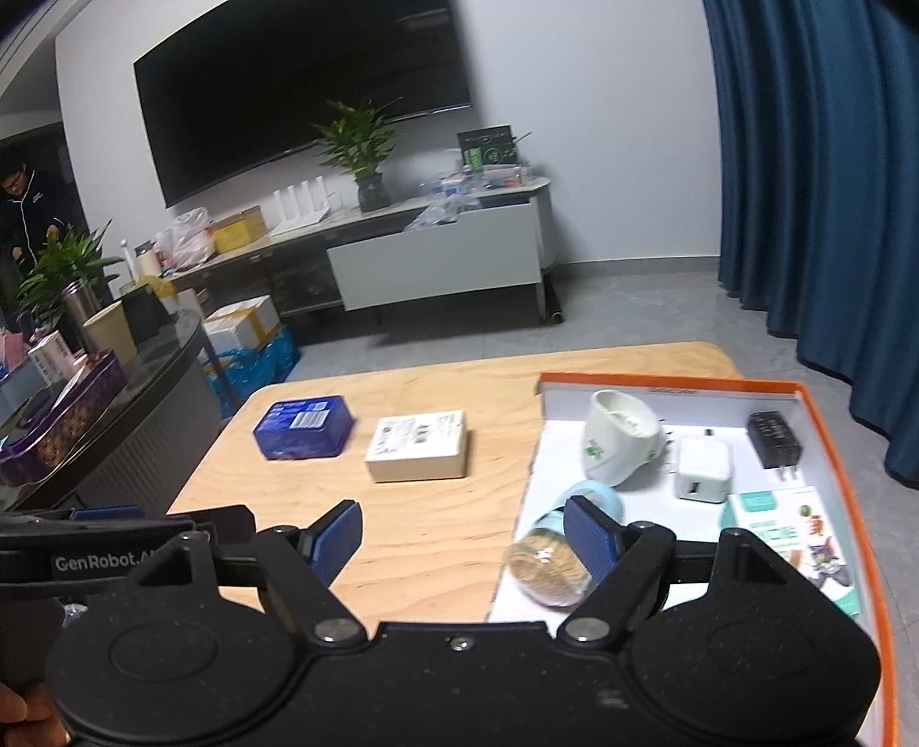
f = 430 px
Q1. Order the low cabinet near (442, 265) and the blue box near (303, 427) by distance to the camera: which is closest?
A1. The blue box.

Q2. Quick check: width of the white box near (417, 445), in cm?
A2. About 8.2 cm.

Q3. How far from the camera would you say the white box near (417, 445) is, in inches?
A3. About 13.3 in.

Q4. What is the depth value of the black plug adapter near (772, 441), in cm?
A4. About 26.5 cm.

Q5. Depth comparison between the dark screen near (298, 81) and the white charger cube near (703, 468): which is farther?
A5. The dark screen.

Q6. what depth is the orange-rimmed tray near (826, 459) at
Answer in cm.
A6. About 21.5 cm.

